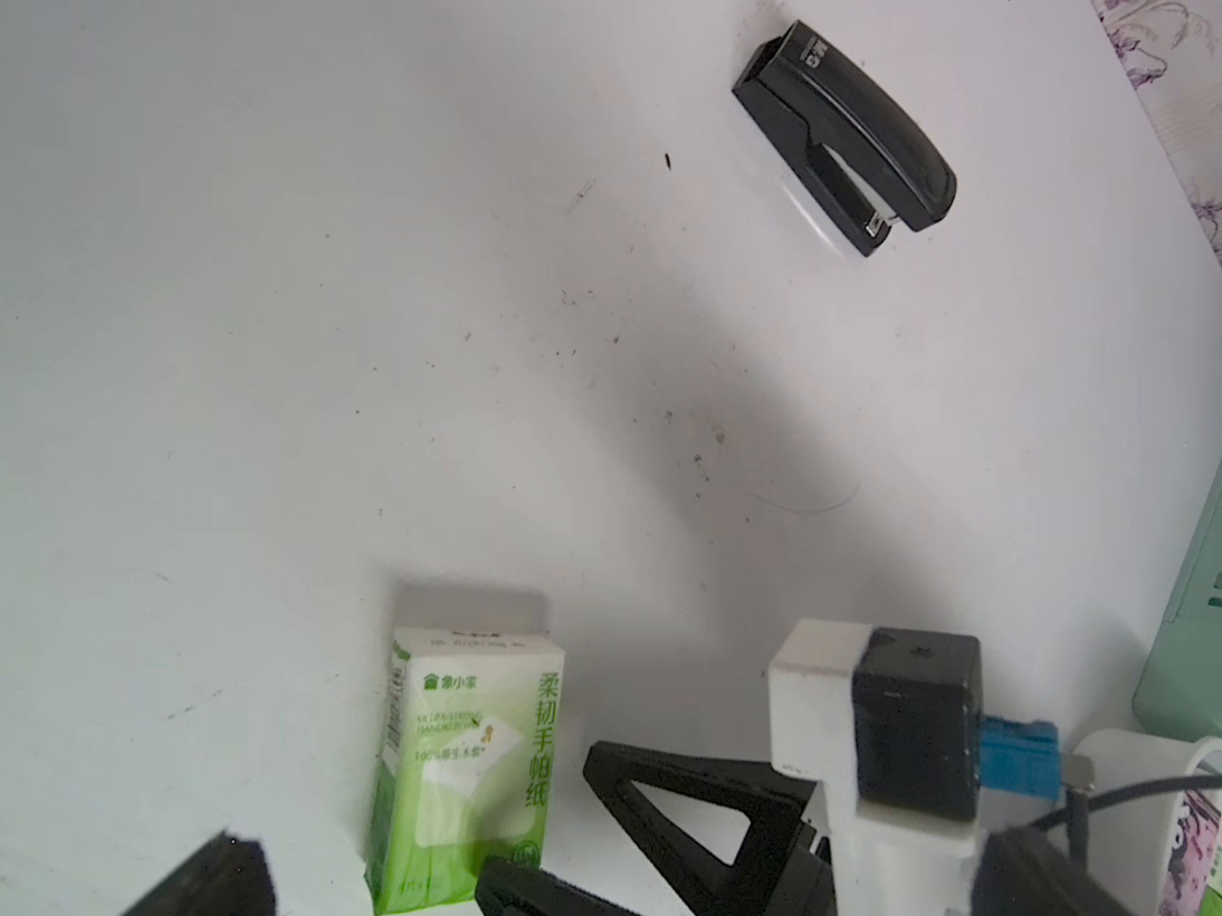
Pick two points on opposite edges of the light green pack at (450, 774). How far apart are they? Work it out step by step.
Real size ≈ 5.4 cm
Edges: (379, 767), (550, 785)
Apparent size = √((550 − 379)² + (785 − 767)²) = 172 px
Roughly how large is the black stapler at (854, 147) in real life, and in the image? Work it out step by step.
Real size ≈ 10.1 cm
Edges: (772, 40), (919, 230)
Apparent size = √((919 − 772)² + (230 − 40)²) = 240 px
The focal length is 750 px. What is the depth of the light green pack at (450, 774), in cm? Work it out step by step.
Distance = focal length × real size ÷ apparent size = 750 × 5.4 ÷ 172 = 23.5 cm
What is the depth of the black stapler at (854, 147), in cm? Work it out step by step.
Distance = focal length × real size ÷ apparent size = 750 × 10.1 ÷ 240 = 31.6 cm
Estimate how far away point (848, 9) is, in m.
0.371
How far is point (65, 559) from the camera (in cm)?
20.7
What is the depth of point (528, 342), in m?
0.279
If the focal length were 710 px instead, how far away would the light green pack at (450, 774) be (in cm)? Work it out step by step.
Distance = focal length × real size ÷ apparent size = 710 × 5.4 ÷ 172 = 22.3 cm
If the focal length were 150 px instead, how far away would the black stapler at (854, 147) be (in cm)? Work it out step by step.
Distance = focal length × real size ÷ apparent size = 150 × 10.1 ÷ 240 = 6.3 cm
